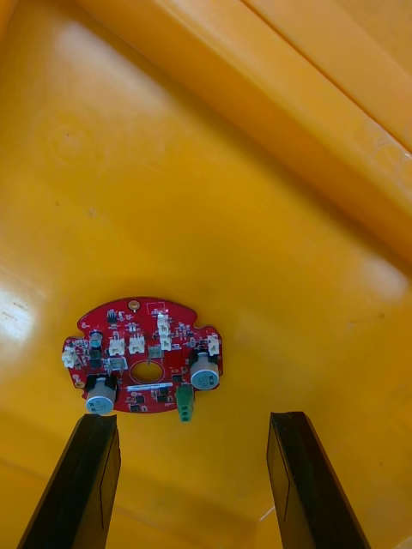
what's the real distance the surface at (244,251) to the surface at (254,263)
(in millimetres)
-> 10mm.
what's the real distance the surface at (327,376) to the surface at (247,88)
[a] 184mm
[b] 683mm
[c] 354mm
-> a
what's the real distance the surface at (130,220) to the surface at (196,379)
[a] 44mm
[b] 64mm
[c] 94mm
[d] 139mm
-> c
Where along the depth axis is the surface at (254,263), counting from the camera?
[a] 192mm
[b] 312mm
-> a
